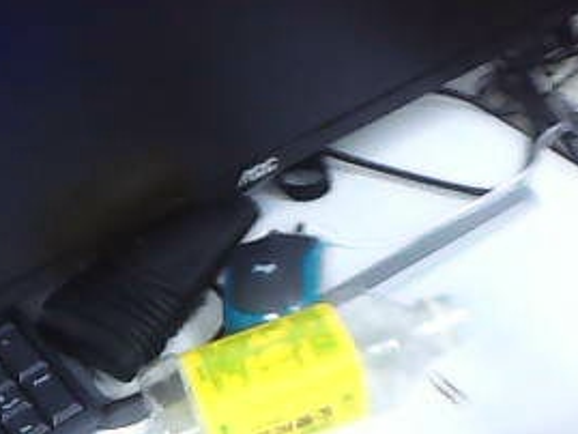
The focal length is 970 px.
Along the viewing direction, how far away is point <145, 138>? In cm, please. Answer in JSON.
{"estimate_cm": 48.1}
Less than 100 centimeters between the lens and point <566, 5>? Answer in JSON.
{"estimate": true}
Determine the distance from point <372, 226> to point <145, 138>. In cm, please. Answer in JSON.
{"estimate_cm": 19.7}
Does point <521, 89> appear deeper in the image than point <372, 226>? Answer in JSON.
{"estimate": true}
